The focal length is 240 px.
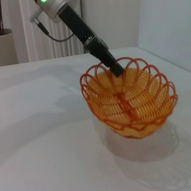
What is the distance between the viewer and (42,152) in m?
0.374

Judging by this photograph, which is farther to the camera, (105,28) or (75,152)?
(105,28)

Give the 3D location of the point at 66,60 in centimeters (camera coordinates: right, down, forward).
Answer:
(-8.8, -10.8, 75.6)

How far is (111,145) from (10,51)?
189.6 cm

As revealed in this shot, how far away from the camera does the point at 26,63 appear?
0.738 metres

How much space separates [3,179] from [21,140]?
0.277ft

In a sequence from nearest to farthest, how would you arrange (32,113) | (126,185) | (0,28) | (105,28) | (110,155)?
(126,185) < (110,155) < (32,113) < (105,28) < (0,28)

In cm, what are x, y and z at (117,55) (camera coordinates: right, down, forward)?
(7.1, -12.6, 77.5)

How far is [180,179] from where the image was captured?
12.30 inches

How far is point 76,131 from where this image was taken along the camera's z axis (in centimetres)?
41.7

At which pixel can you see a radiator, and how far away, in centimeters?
(58, 34), 177.6 centimeters

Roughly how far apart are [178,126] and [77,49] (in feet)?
5.089

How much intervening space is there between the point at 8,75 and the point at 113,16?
747 mm

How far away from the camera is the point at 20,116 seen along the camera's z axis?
0.469m

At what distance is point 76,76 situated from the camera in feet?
2.080

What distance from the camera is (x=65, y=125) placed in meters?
0.434

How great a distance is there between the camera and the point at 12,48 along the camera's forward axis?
6.795 feet

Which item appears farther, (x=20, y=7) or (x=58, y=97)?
(x=20, y=7)
